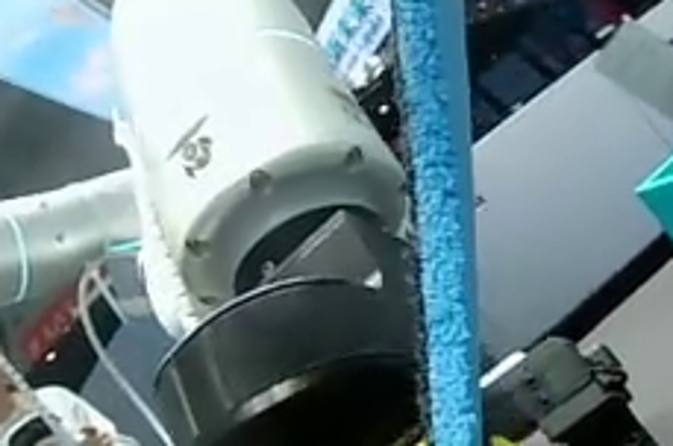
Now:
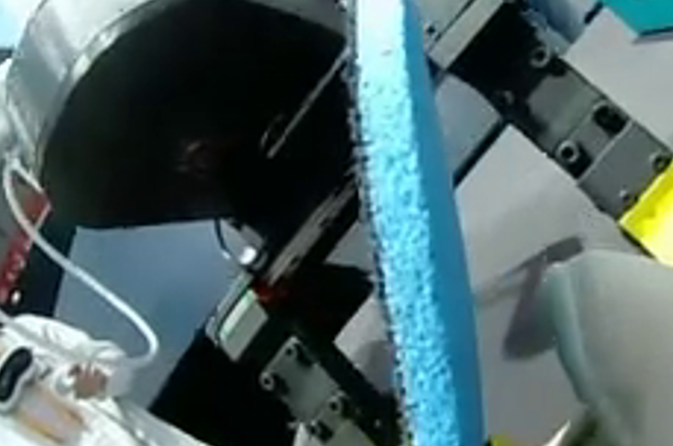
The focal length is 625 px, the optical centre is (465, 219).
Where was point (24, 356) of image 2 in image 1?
[49, 425]
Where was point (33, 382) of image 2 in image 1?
out of view
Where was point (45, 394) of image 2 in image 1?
out of view
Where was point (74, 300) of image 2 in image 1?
[104, 389]
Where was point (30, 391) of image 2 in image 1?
out of view
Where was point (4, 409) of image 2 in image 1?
out of view
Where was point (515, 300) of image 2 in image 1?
out of view
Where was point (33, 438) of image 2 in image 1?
out of view
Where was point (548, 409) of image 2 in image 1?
out of view
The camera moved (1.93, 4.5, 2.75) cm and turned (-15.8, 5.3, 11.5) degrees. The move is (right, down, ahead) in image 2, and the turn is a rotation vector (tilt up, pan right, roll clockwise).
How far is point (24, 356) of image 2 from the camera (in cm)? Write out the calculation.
Same point in image 1: (49, 425)
Lens distortion: too large to triangulate
Estimated depth: about 116.9 cm
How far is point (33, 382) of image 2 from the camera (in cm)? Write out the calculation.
Same point in image 1: out of view, so can't triangulate
Estimated depth: about 115.2 cm
